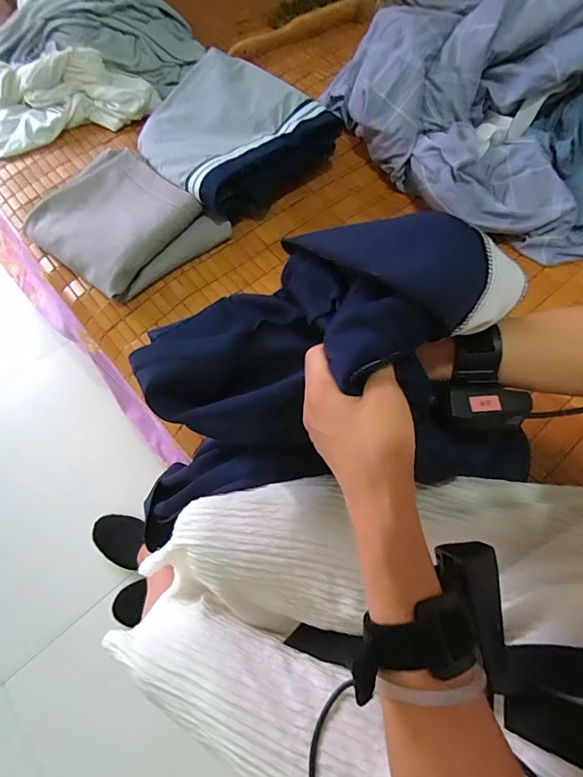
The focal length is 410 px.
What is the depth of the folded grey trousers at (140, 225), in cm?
60.8
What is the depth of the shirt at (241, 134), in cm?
65.5
